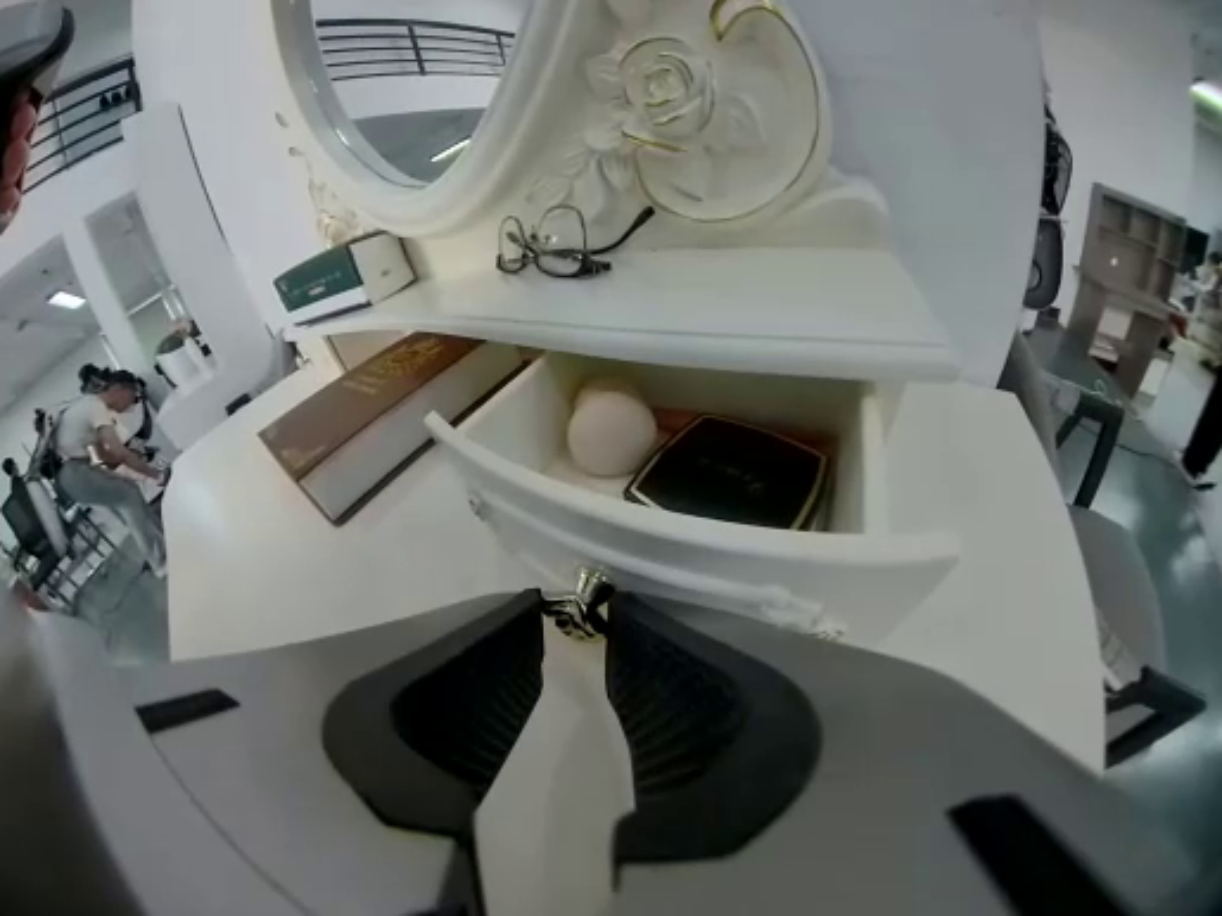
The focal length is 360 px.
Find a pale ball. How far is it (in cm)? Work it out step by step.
Pixel: (613, 433)
Edge pixels: (598, 478), (626, 387)
Apparent size = sqrt((626 - 598)^2 + (478 - 387)^2) = 95 px
Actual size ≈ 5.3 cm
Depth = focal length * actual size / apparent size = 360 * 5.3 / 95 = 20.1 cm
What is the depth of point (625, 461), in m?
0.19
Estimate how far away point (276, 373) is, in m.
1.05
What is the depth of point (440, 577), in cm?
18.3
